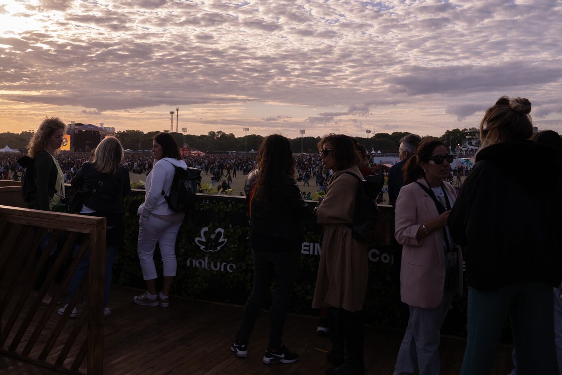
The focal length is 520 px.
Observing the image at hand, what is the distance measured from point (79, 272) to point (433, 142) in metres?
3.30

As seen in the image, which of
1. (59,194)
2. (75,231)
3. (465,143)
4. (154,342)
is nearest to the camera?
(75,231)

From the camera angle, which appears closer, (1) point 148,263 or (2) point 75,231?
(2) point 75,231

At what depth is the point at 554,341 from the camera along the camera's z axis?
2.76m

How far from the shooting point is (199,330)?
16.1ft

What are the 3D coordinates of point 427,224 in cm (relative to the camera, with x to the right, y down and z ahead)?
(90, 22, 335)

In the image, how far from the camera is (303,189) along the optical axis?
3428 cm

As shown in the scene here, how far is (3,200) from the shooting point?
21.6ft

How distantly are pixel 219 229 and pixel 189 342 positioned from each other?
4.62ft

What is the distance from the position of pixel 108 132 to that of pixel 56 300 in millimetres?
68557

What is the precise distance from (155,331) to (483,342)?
309 cm

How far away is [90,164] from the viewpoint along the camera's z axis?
486 cm

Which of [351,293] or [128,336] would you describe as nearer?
[351,293]

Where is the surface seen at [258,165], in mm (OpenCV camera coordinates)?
(-168, -166, 3905)

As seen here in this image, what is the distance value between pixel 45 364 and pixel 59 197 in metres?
2.01

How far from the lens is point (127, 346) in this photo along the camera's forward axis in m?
4.40

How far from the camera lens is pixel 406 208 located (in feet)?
11.3

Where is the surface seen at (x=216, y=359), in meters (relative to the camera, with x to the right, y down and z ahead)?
(-0.52, 1.35, 4.22)

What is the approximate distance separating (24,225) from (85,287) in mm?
1537

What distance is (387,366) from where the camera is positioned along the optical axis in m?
4.25

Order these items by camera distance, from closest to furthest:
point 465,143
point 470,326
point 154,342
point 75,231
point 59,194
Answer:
point 470,326 → point 75,231 → point 154,342 → point 59,194 → point 465,143

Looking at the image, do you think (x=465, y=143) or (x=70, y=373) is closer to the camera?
(x=70, y=373)

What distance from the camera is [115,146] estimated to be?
16.2 ft
